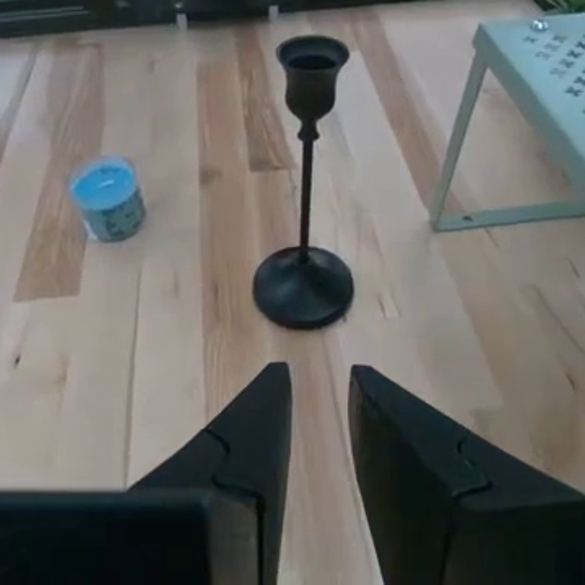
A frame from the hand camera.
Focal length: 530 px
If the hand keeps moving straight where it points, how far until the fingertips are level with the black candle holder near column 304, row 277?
~23.6 cm
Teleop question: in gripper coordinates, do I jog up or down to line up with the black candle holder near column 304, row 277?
down
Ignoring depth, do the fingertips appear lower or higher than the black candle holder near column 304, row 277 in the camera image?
lower
